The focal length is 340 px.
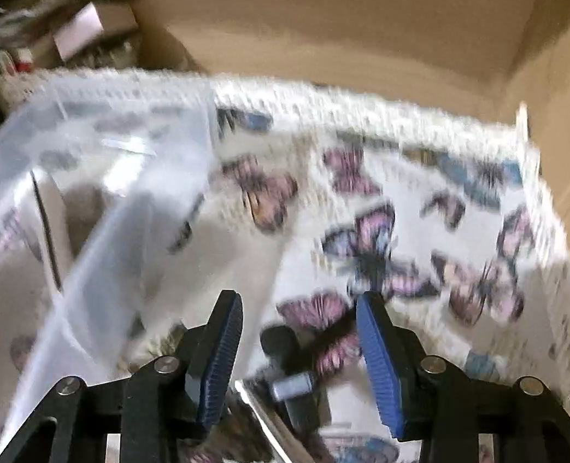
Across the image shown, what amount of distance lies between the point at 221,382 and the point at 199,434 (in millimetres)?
18

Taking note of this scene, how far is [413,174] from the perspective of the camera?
25.9cm

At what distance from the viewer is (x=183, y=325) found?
0.609 ft

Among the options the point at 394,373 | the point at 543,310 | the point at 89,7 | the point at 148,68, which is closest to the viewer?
the point at 394,373

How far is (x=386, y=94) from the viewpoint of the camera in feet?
1.141

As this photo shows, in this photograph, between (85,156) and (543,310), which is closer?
(543,310)

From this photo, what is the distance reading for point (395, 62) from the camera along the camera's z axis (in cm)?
31.4

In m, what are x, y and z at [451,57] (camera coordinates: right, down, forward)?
(0.175, -0.184, 0.290)

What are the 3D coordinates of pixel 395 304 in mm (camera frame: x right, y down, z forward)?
(68, 46, 197)

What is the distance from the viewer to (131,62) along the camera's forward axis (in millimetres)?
308

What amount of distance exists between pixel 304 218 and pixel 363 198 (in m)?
0.048

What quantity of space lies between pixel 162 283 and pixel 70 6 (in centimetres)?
31.1

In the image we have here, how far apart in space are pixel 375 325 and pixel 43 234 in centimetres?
19.8

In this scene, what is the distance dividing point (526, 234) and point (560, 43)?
170mm

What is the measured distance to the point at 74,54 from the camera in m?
0.284

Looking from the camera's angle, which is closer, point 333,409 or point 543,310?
point 333,409

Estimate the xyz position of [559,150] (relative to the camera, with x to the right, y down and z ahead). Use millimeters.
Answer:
(214, -62, 193)

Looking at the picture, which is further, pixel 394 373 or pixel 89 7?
pixel 89 7

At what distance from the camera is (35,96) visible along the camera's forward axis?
0.205 meters

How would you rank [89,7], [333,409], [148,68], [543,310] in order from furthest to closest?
[148,68]
[89,7]
[543,310]
[333,409]

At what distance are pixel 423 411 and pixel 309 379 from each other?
0.349 ft

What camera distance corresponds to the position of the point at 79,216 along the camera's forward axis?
0.740ft

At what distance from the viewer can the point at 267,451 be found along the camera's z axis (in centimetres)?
14.5
